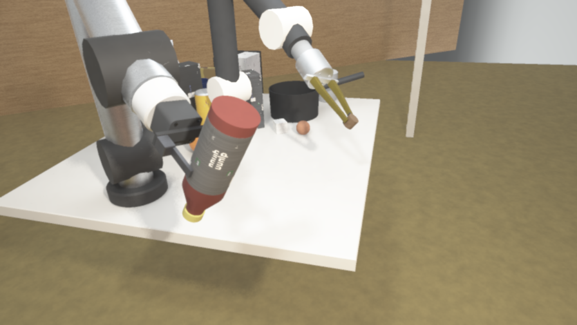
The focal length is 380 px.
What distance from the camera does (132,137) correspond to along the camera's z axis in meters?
0.79

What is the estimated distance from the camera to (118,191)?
0.82 meters

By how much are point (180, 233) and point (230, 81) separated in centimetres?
49.0

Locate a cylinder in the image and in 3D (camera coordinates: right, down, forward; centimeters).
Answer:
(351, 122), at (13.1, -8.4, 78.5)

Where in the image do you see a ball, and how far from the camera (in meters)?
(302, 128), 1.122 meters

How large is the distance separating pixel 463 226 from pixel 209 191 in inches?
73.34

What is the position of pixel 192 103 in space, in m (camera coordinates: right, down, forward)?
(-0.311, -0.192, 1.227)

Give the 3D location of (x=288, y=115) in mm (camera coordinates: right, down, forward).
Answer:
(-1, -154, 1229)

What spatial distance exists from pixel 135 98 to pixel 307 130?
2.204 ft

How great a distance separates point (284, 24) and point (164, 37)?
37.0cm

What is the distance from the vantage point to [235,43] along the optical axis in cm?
103.3

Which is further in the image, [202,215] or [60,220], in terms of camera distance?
[60,220]

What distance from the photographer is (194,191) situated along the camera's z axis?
0.47m

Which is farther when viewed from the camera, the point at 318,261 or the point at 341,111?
the point at 341,111

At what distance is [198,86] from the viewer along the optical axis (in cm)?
122.2

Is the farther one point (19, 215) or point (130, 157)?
point (19, 215)

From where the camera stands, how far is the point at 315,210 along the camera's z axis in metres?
0.79

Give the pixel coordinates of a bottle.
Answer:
(218, 153)

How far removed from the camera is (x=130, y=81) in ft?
1.69

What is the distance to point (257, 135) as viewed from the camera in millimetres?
1155

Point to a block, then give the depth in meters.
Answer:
(280, 126), 1.150 meters
